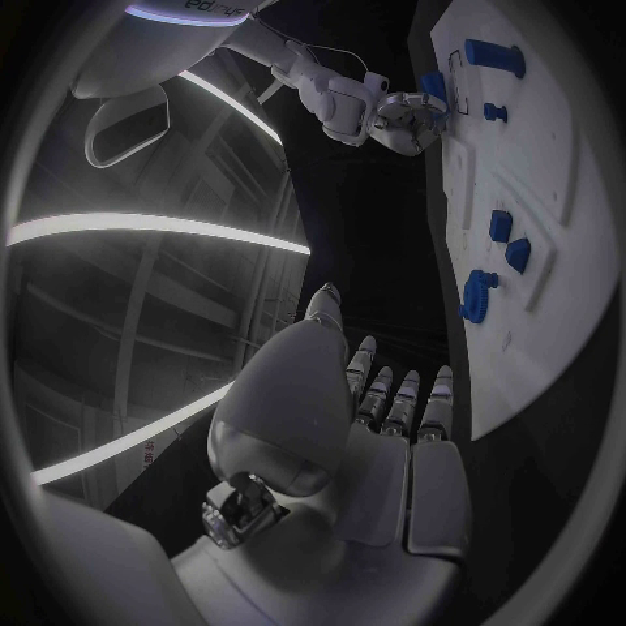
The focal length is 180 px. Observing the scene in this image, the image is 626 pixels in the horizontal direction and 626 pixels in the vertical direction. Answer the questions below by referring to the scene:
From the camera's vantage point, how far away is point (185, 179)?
5.064ft

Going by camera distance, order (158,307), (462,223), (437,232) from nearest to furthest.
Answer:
(462,223), (437,232), (158,307)

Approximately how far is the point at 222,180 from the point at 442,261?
269.9cm

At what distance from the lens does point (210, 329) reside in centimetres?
220.4

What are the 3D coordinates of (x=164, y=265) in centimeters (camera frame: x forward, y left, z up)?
(156.8, 173.7, 44.8)

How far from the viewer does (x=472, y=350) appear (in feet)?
0.65

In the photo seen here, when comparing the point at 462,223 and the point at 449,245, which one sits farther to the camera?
the point at 449,245

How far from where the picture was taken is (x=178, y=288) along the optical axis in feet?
5.06

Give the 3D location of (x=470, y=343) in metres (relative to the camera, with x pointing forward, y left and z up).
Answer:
(0.209, -0.237, -0.037)

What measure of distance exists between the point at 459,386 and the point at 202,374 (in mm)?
2836

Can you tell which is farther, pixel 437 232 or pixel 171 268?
pixel 171 268

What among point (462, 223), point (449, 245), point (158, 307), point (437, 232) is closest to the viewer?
point (462, 223)

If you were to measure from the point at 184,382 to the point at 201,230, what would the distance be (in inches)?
72.28

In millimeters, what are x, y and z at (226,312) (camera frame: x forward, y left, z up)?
(2037, 1114, 16)

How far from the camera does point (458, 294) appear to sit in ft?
0.94

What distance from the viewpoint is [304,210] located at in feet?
4.83

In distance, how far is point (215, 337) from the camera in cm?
227.9

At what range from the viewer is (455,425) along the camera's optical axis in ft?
0.78

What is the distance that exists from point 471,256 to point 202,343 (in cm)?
266.7

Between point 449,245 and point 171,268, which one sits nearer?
point 449,245

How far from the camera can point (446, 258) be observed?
1.206ft

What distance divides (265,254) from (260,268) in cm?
15.1
